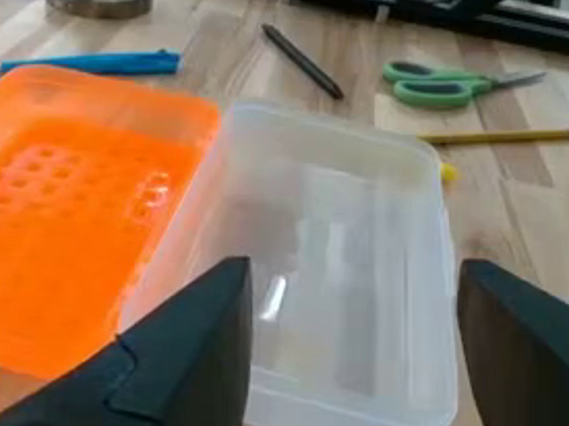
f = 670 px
- From the camera's point of view, which is nearer: pixel x=332, y=214 or pixel x=257, y=34?
- pixel x=332, y=214
- From the camera's point of view, which is nearer: pixel x=414, y=214 or pixel x=423, y=44?
- pixel x=414, y=214
- From the camera's point of view, which is nearer: pixel x=412, y=104 or pixel x=251, y=116?
- pixel x=251, y=116
- How far from the camera would you say pixel x=557, y=358 is? No need to be exact. Say it as you would aloud.
- seventy-two millimetres
